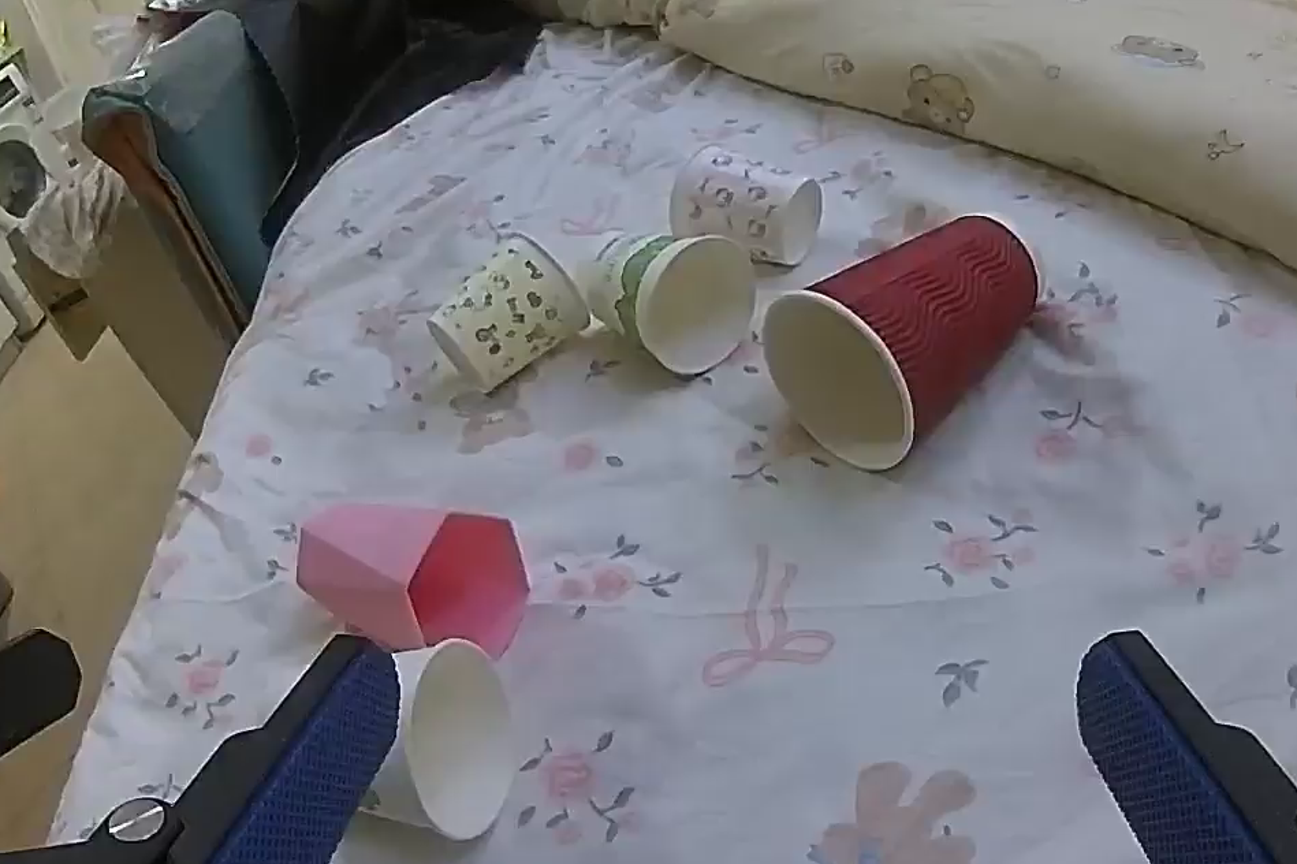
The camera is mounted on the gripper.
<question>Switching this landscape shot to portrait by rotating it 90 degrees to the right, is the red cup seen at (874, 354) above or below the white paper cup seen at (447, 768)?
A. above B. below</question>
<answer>B.</answer>
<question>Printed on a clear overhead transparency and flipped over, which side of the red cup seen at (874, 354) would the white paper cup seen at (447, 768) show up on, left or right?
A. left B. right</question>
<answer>B.</answer>
